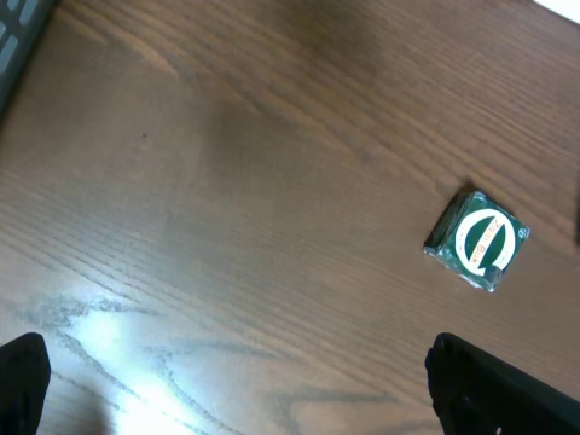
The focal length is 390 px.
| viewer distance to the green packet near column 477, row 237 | 326 mm |
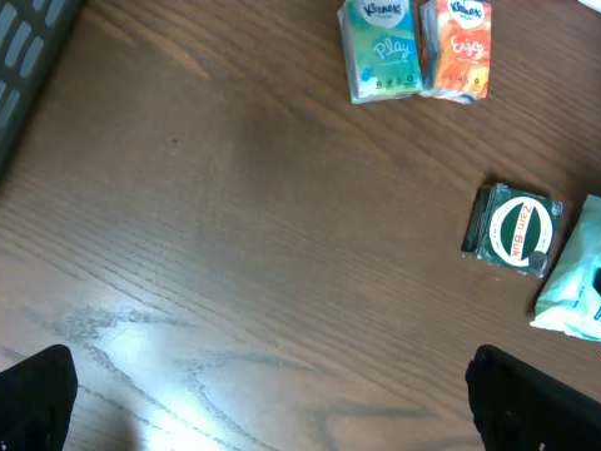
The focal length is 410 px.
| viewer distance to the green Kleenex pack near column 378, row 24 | 299 mm |
